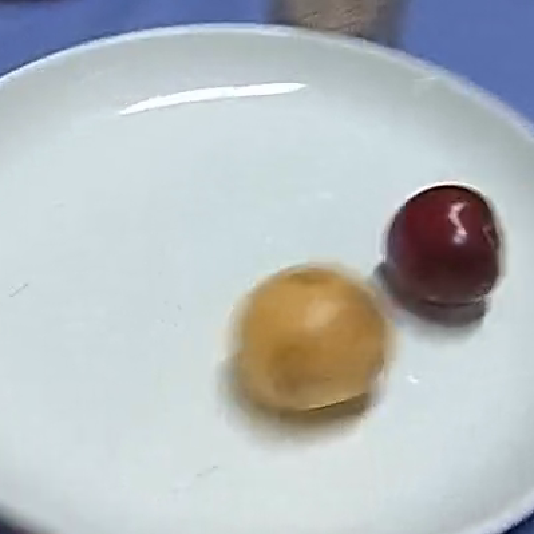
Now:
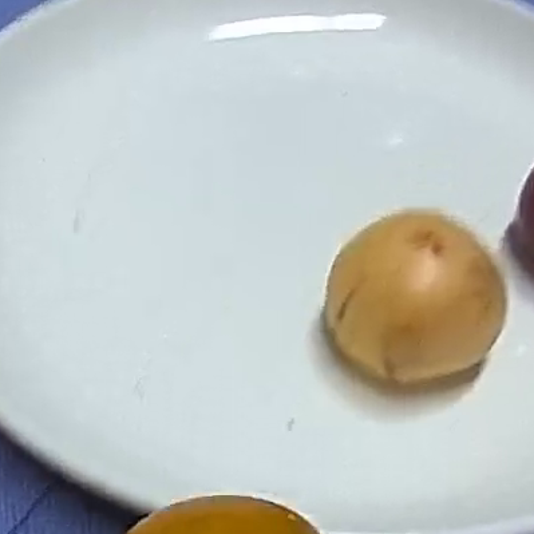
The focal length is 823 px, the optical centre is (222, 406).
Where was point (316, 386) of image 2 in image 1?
[221, 424]
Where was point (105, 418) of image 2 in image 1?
[43, 467]
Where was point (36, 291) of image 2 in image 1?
out of view
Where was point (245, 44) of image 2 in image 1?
[175, 115]
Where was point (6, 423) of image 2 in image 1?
out of view
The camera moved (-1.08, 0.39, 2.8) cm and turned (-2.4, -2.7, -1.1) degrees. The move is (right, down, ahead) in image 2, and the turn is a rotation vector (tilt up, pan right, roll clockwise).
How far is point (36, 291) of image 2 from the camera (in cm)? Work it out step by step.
In image 1: out of view, so can't triangulate
Depth by eye ≈ 23.1 cm
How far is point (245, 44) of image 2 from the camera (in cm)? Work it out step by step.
In image 1: (175, 115)
Lens distortion: too large to triangulate
Depth by eye ≈ 29.9 cm
